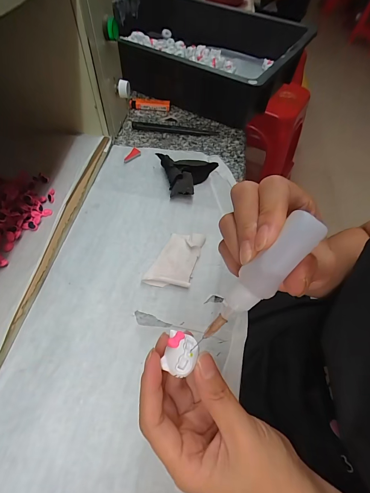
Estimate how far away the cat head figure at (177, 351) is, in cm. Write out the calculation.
Edge pixels: (187, 333), (173, 376)
Physical size ≈ 2.8 cm
Size in pixels = sqrt((187 - 173)^2 + (376 - 333)^2) = 45 px
Focal length ≈ 280 px
Depth = focal length * physical size / size in pixels = 280 * 2.8 / 45 = 17.4 cm
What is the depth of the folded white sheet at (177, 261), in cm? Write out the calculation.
Edge pixels: (180, 234), (162, 287)
Physical size ≈ 6.7 cm
Size in pixels = sqrt((180 - 162)^2 + (287 - 234)^2) = 56 px
Depth = focal length * physical size / size in pixels = 280 * 6.7 / 56 = 33.5 cm
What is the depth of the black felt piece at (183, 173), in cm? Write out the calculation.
Edge pixels: (160, 164), (218, 164)
Physical size ≈ 8.4 cm
Size in pixels = 218 - 160 = 58 px
Depth = focal length * physical size / size in pixels = 280 * 8.4 / 58 = 40.6 cm
